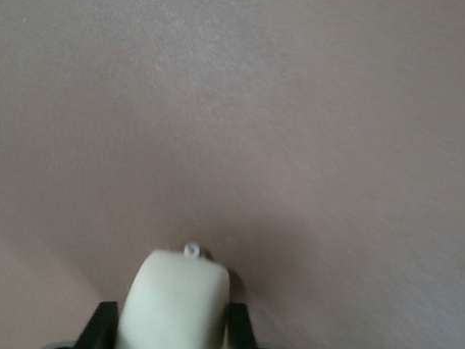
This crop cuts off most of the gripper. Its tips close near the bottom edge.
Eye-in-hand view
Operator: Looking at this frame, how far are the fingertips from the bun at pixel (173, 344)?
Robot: Distance is 3.5 centimeters.
